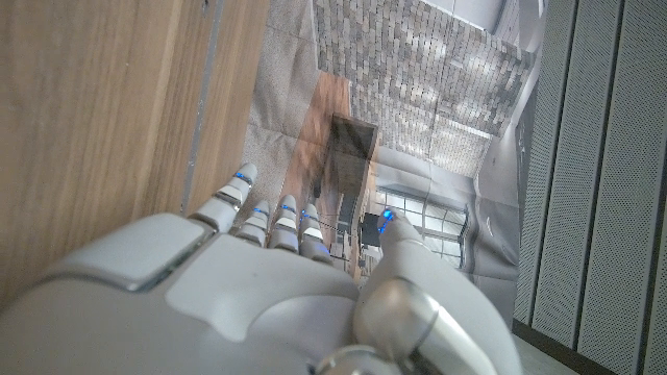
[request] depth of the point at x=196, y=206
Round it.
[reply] 30 cm
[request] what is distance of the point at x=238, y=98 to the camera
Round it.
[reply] 41 cm
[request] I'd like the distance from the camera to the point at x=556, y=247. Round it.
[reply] 123 cm
